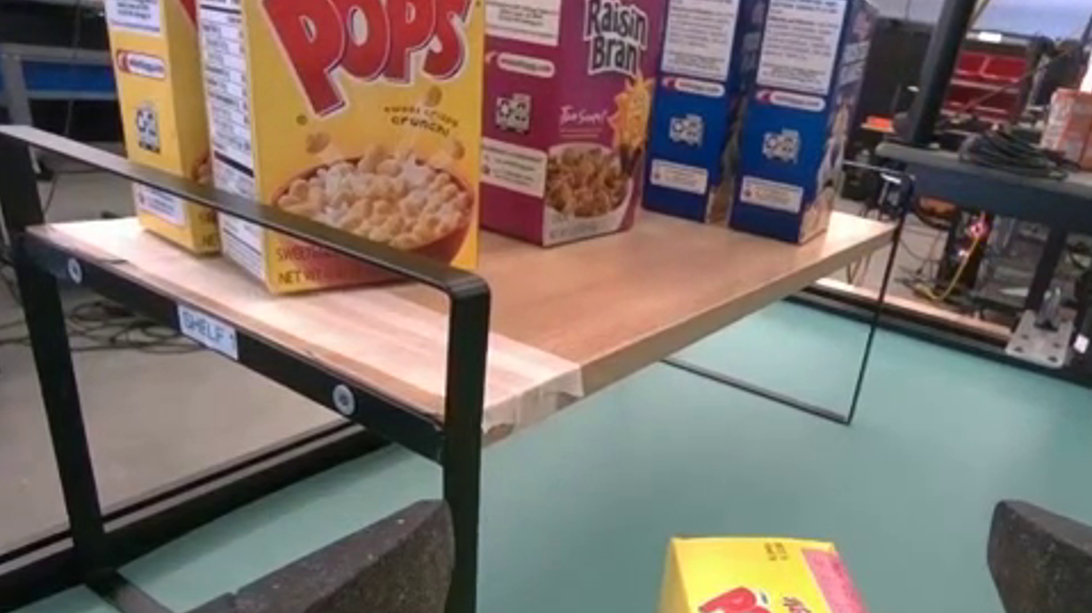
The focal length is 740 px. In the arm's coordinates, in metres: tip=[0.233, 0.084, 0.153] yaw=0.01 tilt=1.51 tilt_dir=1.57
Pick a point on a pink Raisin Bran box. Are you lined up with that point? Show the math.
Pink Raisin Bran box: pixel (573, 35)
Spot straight below the gripper: below the image
Offset right in the image ~ -0.054 m
Offset up in the image ~ 0.224 m
Image right, in the arm's axes = (cos(yaw), sin(yaw)) = (cos(0.01), sin(0.01)) = (1.000, 0.010)
Image up, in the arm's axes = (-sin(yaw), cos(yaw)) = (-0.010, 1.000)
Move = offset right * image right + offset up * image up = -0.054 * (1.000, 0.010) + 0.224 * (-0.010, 1.000) = (-0.056, 0.223) m
Goal = tip + move = (0.233, 0.084) + (-0.056, 0.223) = (0.177, 0.307) m
Distance to move = sqrt((-0.056)**2 + 0.223**2) = 0.230 m
Lined up (within 0.02 m)? 0.230 >= 0.02, so no
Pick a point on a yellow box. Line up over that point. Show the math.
Yellow box: pixel (147, 64)
Spot straight below the gripper: below the image
Offset right in the image ~ -0.178 m
Offset up in the image ~ 0.160 m
Image right, in the arm's axes = (cos(yaw), sin(yaw)) = (cos(0.01), sin(0.01)) = (1.000, 0.010)
Image up, in the arm's axes = (-sin(yaw), cos(yaw)) = (-0.010, 1.000)
Move = offset right * image right + offset up * image up = -0.178 * (1.000, 0.010) + 0.160 * (-0.010, 1.000) = (-0.180, 0.158) m
Goal = tip + move = (0.233, 0.084) + (-0.180, 0.158) = (0.053, 0.242) m
Distance to move = sqrt((-0.180)**2 + 0.158**2) = 0.240 m
Lined up already (within 0.02 m)? 0.240 >= 0.02, so no
